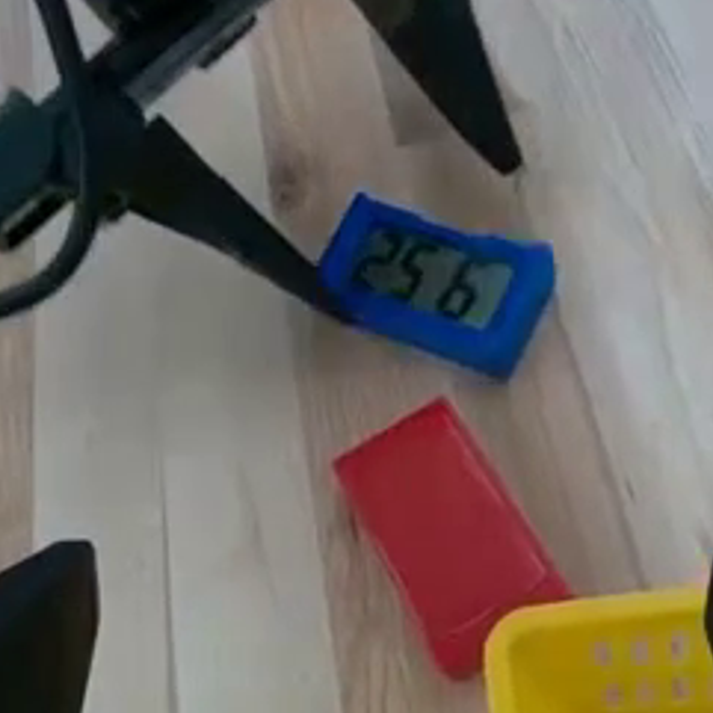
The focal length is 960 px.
To head to the small blue clock-like block at (x=445, y=288), should the red block at (x=439, y=516) move down or up in the image? Answer: Up
Check this for me: is the small blue clock-like block at (x=445, y=288) narrower than 5 cm? Reply YES or NO. Answer: YES
